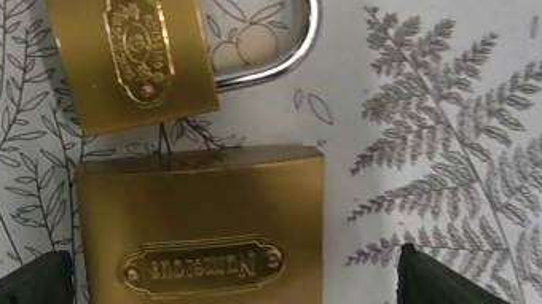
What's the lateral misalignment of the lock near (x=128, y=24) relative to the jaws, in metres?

left by 0.022

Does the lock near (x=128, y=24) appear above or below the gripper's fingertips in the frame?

above

